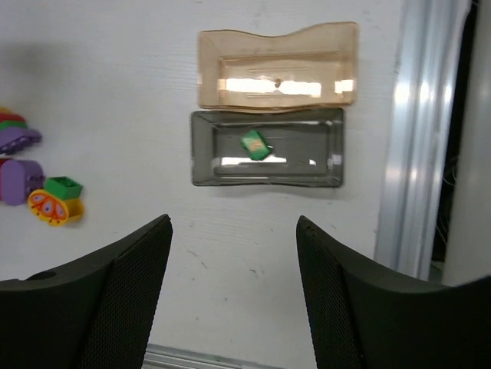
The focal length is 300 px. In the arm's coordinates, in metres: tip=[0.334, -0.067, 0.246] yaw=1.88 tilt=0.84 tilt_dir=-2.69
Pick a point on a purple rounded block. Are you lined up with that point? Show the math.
Purple rounded block: pixel (23, 177)
Where the gripper would land if it went straight down: (271, 191)
Offset right in the image ≈ -0.333 m
Offset up in the image ≈ 0.016 m
Image right, in the arm's axes = (cos(yaw), sin(yaw)) = (cos(1.88), sin(1.88)) = (-0.304, 0.953)
Image up, in the arm's axes = (-sin(yaw), cos(yaw)) = (-0.953, -0.304)
Move = offset right × image right + offset up × image up = -0.333 × (-0.304, 0.953) + 0.016 × (-0.953, -0.304) = (0.086, -0.322) m
Goal = tip + move = (0.334, -0.067) + (0.086, -0.322) = (0.420, -0.389) m
Distance to move = √(0.086² + (-0.322)²) = 0.333 m
Lined up (within 0.02 m)? 0.333 ≥ 0.02, so no
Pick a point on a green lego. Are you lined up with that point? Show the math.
Green lego: pixel (255, 142)
Where the gripper would land if it went straight down: (271, 191)
Offset right in the image ≈ -0.016 m
Offset up in the image ≈ 0.058 m
Image right, in the arm's axes = (cos(yaw), sin(yaw)) = (cos(1.88), sin(1.88)) = (-0.304, 0.953)
Image up, in the arm's axes = (-sin(yaw), cos(yaw)) = (-0.953, -0.304)
Move = offset right × image right + offset up × image up = -0.016 × (-0.304, 0.953) + 0.058 × (-0.953, -0.304) = (-0.050, -0.033) m
Goal = tip + move = (0.334, -0.067) + (-0.050, -0.033) = (0.284, -0.100) m
Distance to move = √((-0.050)² + (-0.033)²) = 0.060 m
Lined up (within 0.02 m)? 0.060 ≥ 0.02, so no
